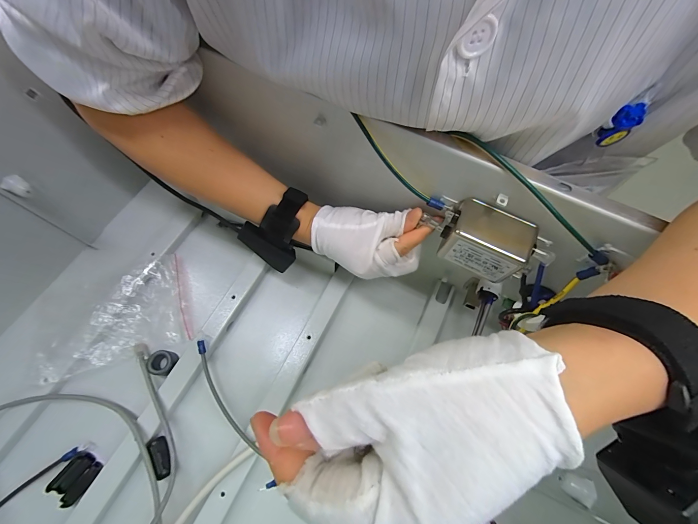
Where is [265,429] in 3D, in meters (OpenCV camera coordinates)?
(-0.036, 0.073, 0.131)

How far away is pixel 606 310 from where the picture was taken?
136 millimetres

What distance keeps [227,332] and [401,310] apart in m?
0.226

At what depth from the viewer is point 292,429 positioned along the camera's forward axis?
11.5 centimetres

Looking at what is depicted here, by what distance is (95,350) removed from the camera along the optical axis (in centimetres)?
36.2

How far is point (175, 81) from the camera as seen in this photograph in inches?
9.71

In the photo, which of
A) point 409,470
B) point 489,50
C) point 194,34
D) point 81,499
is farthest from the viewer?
point 81,499

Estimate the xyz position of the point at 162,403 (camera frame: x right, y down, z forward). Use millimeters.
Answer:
(-207, 157, 335)

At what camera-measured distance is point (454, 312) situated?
1.322 ft

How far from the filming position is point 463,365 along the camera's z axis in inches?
4.37

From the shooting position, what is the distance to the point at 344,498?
0.350ft

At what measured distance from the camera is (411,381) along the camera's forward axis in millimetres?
109

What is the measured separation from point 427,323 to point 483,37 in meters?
0.302

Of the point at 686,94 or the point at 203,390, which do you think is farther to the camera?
the point at 203,390

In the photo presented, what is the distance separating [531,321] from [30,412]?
532 millimetres

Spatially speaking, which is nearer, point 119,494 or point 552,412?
point 552,412

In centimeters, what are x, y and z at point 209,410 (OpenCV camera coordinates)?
(-16.6, 17.6, 35.8)

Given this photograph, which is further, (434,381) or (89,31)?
(89,31)

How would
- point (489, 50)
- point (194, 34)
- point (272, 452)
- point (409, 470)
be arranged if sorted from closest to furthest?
point (409, 470) < point (272, 452) < point (489, 50) < point (194, 34)

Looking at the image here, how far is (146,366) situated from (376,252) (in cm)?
29.7

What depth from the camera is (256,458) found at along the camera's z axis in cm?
32.4

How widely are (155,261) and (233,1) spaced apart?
1.088ft

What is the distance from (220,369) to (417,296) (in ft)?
0.879
